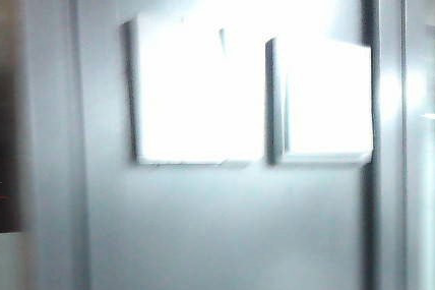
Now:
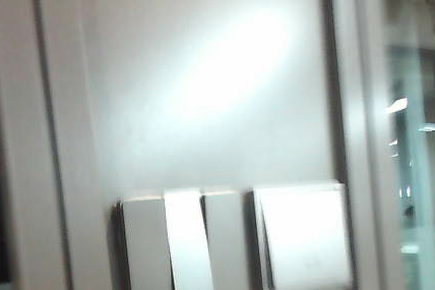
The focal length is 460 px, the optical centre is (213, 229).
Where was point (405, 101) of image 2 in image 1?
hidden
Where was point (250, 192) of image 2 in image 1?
[270, 40]
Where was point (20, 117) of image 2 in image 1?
out of view
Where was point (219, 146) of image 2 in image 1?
out of view
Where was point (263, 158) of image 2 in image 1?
[286, 8]
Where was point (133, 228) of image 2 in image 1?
[144, 50]
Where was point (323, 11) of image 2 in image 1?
out of view
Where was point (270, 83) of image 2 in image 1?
out of view
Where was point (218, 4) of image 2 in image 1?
out of view
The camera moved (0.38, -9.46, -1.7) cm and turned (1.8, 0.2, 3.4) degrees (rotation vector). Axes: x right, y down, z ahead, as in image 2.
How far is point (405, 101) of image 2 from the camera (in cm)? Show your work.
Match in image 1: hidden, so can't triangulate
Depth by eye ≈ 306.9 cm
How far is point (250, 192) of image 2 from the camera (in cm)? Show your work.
Match in image 1: (270, 40)
Lens distortion: small
Corrected for the turn = (270, 40) rotated by (-1.8, -0.2, -3.4) degrees = (257, 54)
Disparity in y = 54 − 192 = -138 px
Pixels from centre = 54 − 229 = -175 px
Depth = (focal length × move down − pixels from centre × move ahead) / disparity = (460 × (-9.46) − (-175) × (-1.7)) / (-138) = (-4351.6 − 297.5) / (-138) = -4649.1 / (-138) = 33.7 cm
